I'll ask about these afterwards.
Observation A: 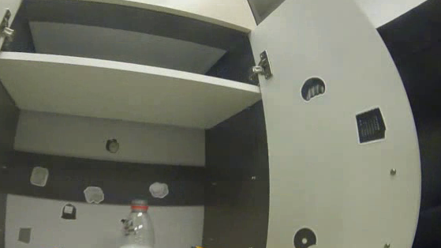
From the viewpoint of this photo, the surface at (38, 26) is 38.4 centimetres away.
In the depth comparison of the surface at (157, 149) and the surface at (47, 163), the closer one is the surface at (47, 163).
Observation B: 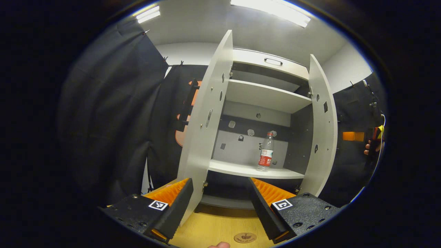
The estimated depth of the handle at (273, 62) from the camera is 48.0 centimetres.
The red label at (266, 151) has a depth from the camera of 48.2 centimetres.
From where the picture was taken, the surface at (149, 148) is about 81.8 centimetres away.
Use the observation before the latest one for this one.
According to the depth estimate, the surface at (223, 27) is 48.9 centimetres from the camera.
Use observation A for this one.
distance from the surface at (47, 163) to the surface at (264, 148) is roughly 45.7 centimetres
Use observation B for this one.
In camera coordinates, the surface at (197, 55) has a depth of 120.9 centimetres.
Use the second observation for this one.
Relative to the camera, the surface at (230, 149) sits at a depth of 68.3 centimetres.
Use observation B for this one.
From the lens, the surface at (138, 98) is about 66.8 centimetres away.
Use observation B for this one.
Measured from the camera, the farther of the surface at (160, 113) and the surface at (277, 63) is the surface at (160, 113).
